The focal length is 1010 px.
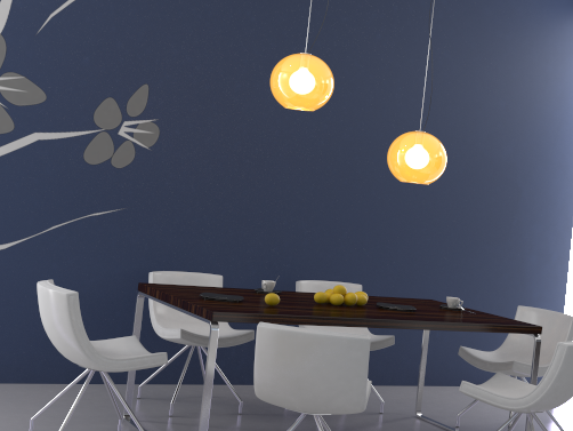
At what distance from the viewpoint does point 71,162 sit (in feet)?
21.7

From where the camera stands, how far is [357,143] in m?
7.56

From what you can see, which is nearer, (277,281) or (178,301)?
(178,301)

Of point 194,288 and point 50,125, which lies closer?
point 194,288

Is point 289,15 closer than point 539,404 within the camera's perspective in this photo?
No

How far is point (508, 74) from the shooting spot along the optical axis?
8152 mm

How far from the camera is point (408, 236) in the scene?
7.82 meters

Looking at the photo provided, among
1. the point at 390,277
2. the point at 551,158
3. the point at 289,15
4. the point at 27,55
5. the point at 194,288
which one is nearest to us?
the point at 194,288

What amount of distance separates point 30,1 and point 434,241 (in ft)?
11.5

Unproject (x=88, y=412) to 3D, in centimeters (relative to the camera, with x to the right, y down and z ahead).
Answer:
(-114, 113, 600)

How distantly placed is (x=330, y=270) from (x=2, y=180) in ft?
8.02

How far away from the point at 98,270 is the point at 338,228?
181 centimetres

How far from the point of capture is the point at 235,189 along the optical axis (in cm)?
715

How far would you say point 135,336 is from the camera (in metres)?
5.59

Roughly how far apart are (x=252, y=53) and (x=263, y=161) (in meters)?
0.77

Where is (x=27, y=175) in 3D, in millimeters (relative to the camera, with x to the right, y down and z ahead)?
(-1631, -256, 6513)

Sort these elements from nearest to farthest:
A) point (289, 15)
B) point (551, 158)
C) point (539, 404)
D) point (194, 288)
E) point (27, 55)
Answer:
point (539, 404) → point (194, 288) → point (27, 55) → point (289, 15) → point (551, 158)

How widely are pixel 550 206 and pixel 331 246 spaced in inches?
83.6

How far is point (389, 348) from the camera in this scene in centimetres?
781

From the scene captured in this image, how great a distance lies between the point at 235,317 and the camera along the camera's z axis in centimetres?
492

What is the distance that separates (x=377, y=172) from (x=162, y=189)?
1703 mm

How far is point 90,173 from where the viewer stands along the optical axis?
6690 mm

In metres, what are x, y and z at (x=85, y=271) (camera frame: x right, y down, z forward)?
(-1.31, 0.36, 6.72)
